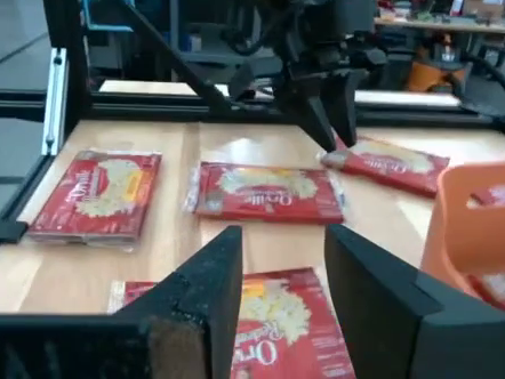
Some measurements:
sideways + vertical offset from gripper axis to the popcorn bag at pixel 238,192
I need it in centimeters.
Left 2.1 centimetres, down 10.6 centimetres
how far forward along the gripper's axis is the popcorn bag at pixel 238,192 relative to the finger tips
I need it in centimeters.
28.0 centimetres
